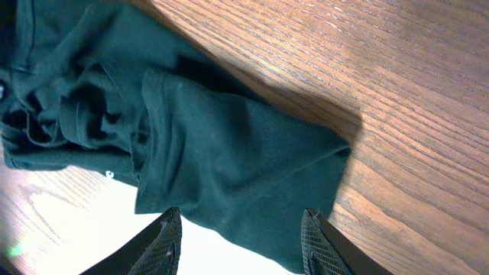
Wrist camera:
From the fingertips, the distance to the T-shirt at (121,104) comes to 216 millimetres.
